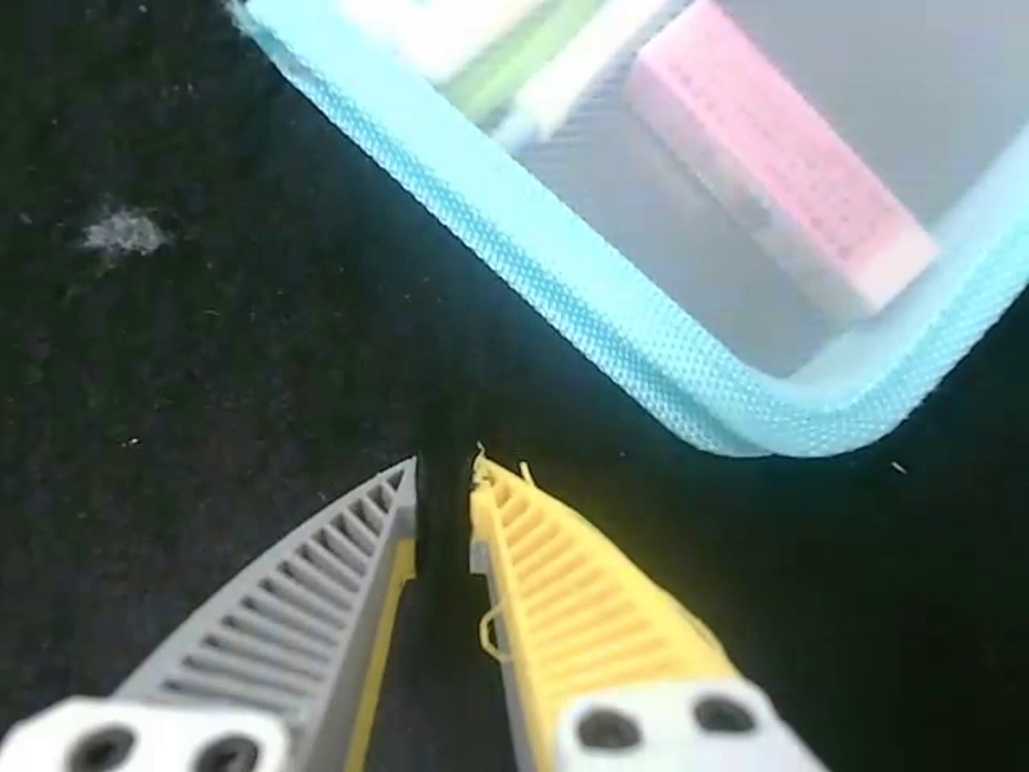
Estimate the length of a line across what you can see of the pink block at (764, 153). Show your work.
Real span ≈ 6.5 cm
Endpoints: (655, 38), (897, 293)
Span in the image = √((897 − 655)² + (293 − 38)²) = 352 px
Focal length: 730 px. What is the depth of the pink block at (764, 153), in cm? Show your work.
Depth = focal length × real span / span in the image = 730 × 6.5 / 352 = 13.5 cm
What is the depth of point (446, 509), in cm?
14.3
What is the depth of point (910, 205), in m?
0.144
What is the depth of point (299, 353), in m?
0.146
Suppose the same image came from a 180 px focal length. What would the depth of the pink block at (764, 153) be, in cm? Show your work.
Depth = focal length × real span / span in the image = 180 × 6.5 / 352 = 3.3 cm
